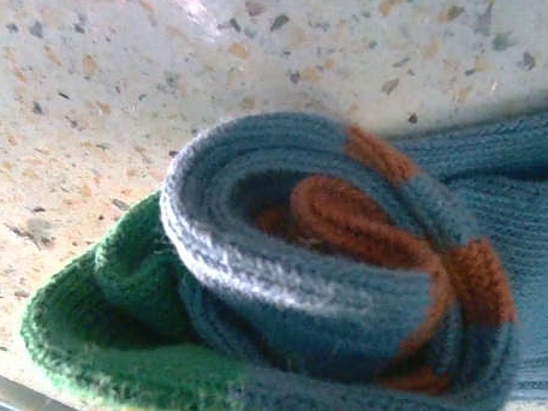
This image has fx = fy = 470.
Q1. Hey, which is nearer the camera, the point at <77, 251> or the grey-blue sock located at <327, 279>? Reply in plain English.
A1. Of the point at <77, 251> and the grey-blue sock located at <327, 279>, the camera is closer to the grey-blue sock located at <327, 279>.

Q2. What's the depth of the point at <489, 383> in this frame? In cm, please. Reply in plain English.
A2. The camera sees the point at <489, 383> at a depth of 6.5 centimeters.

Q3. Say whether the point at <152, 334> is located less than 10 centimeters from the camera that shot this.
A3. yes

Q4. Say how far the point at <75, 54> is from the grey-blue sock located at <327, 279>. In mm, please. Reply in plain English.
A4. The straight-line distance between the point at <75, 54> and the grey-blue sock located at <327, 279> is 53 millimeters.

